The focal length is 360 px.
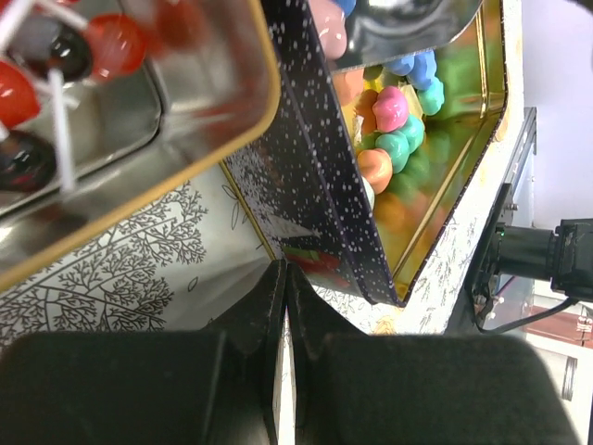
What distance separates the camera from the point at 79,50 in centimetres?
8.1

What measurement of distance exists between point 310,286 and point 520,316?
75.9cm

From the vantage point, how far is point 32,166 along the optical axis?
0.081 metres

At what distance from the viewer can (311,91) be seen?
0.296ft

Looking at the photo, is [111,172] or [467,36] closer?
[111,172]

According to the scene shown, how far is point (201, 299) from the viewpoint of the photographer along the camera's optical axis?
0.427 feet

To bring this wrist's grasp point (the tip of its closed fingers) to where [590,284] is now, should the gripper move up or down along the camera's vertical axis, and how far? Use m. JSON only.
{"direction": "down", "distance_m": 0.043}

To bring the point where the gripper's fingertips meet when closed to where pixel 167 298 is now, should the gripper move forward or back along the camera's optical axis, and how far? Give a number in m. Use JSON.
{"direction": "back", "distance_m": 0.030}

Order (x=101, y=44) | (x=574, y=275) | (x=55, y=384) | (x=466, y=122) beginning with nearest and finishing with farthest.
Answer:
(x=55, y=384) < (x=101, y=44) < (x=466, y=122) < (x=574, y=275)

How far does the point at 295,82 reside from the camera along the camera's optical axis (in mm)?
91

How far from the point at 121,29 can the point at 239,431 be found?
0.092 m

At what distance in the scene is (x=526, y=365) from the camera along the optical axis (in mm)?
32

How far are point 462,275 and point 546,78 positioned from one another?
38.4cm

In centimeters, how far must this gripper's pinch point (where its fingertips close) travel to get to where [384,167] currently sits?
7.6

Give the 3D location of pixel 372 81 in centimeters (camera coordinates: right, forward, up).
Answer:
(4.4, 19.4, 7.7)

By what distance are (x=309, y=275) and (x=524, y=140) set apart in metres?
0.588

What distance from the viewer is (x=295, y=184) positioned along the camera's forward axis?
11.3cm

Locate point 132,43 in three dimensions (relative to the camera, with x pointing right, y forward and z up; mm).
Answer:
(-40, 91, 46)

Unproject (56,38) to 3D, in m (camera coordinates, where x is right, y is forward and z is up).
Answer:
(-0.050, 0.078, 0.041)

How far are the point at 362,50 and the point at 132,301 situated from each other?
4.38 inches

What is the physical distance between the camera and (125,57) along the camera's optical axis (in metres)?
0.090

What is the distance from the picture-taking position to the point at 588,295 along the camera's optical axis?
0.379 metres

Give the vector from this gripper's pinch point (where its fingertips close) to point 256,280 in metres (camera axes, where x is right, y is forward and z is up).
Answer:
(-0.012, 0.000, -0.004)

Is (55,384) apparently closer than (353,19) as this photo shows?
Yes

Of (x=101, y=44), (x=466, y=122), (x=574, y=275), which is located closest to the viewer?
(x=101, y=44)

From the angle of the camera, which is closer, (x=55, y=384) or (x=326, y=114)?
(x=55, y=384)
